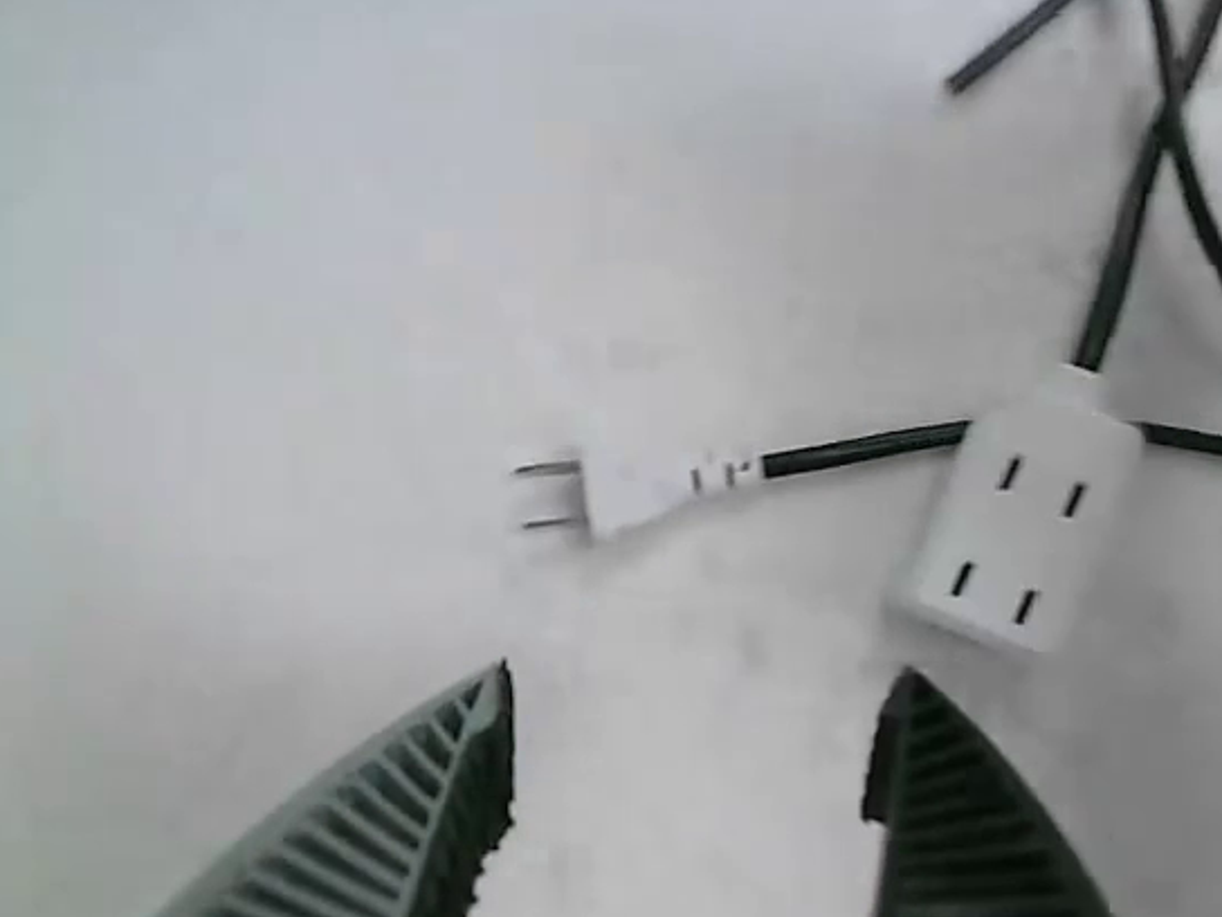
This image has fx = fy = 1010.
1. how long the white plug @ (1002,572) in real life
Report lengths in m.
About 0.060 meters.
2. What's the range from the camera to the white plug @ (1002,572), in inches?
Around 8.2 inches.
